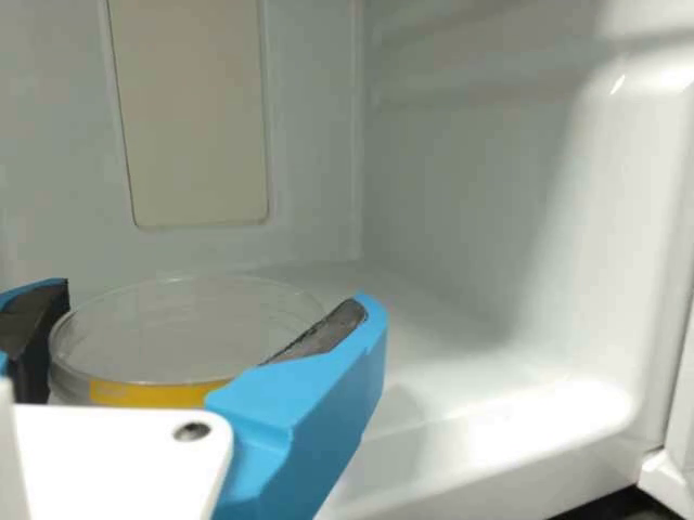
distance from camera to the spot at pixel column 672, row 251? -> Approximately 7.1 inches.
